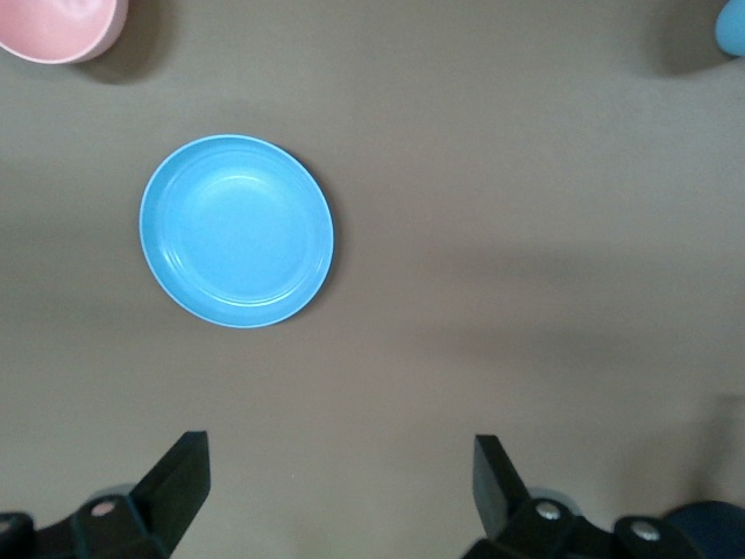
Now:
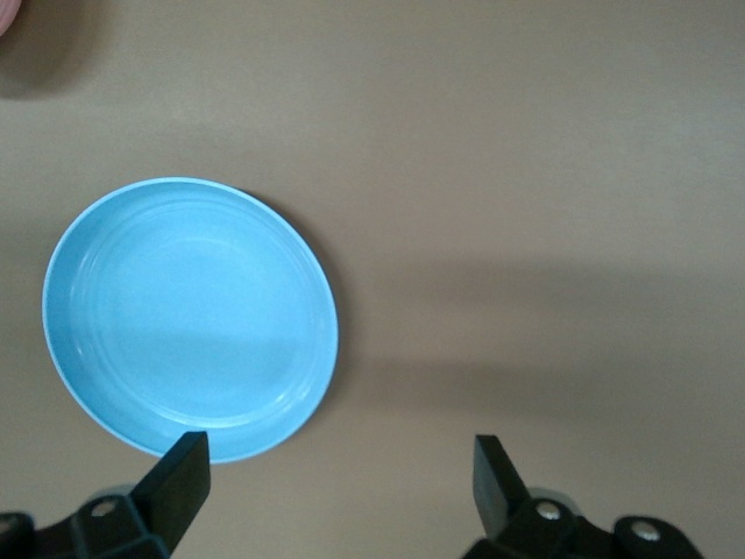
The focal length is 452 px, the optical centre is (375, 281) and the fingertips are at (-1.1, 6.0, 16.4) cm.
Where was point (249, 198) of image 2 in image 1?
[273, 147]
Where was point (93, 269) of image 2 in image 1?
[170, 198]
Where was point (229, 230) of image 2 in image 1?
[260, 170]
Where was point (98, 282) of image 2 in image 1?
[173, 207]
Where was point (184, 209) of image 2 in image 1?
[230, 156]
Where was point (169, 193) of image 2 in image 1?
[220, 146]
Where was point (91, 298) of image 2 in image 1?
[169, 218]
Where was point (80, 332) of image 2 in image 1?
[164, 241]
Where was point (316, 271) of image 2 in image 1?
[318, 197]
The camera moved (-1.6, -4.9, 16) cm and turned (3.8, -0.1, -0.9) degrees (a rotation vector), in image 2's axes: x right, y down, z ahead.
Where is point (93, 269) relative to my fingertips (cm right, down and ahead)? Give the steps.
Same point in image 1: (170, 198)
Lens distortion: small
Corrected for the turn = (170, 198) rotated by (-3.8, 0.1, 0.9) degrees = (174, 226)
Disparity in x = 174 − 93 = 81 px
Pixels from centre = 174 − 375 = -201 px
Depth = (focal length × move right − pixels from centre × move ahead) / disparity = (452 × (-1.6) − (-201) × 16) / 81 = (-723.2 − (-3216)) / 81 = 2492.8 / 81 = 30.8 cm
Right of the camera ≈ -19.4 cm
Down from the camera ≈ -0.8 cm
Offset = (right, down, depth) − fingertips = (-19.4, -0.8, 30.8) − (-1.1, 6.0, 16.4) = (-18.3, -6.8, 14.4) cm
Between the fingers? no
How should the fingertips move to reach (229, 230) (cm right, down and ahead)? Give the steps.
Same point in image 1: (260, 170)
Lens distortion: small
Corrected for the turn = (260, 170) rotated by (-3.8, 0.1, 0.9) degrees = (264, 200)
Disparity in x = 264 − 229 = 35 px
Pixels from centre = 264 − 375 = -111 px
Depth = (focal length × move right − pixels from centre × move ahead) / disparity = (452 × (-1.6) − (-111) × 16) / 35 = (-723.2 − (-1776)) / 35 = 1052.8 / 35 = 30.1 cm
Right of the camera = (x − centre x) × depth / focal length = (229 − 375) × 30.1 / 452 = -9.7 cm
Down from the camera = (y − centre y) × depth / focal length = (230 − 281) × 30.1 / 452 = -3.4 cm
Offset = (right, down, depth) − fingertips = (-9.7, -3.4, 30.1) − (-1.1, 6.0, 16.4) = (-8.6, -9.4, 13.7) cm
Between the fingers? no
